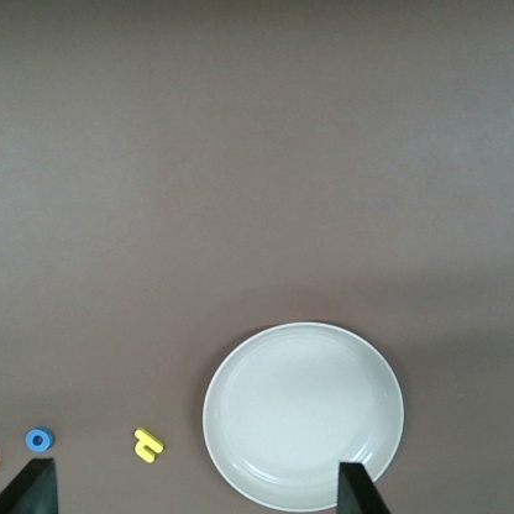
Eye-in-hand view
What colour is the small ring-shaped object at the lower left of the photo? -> Blue
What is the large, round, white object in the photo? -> A plate
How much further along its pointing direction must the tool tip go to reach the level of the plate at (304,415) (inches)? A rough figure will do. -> 12
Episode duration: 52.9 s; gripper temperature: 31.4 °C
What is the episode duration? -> 52.9 s
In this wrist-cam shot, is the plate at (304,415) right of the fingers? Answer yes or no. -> yes
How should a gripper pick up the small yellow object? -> Close the fingers gently around its sides, keeping them low to the surface.
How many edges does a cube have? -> 12
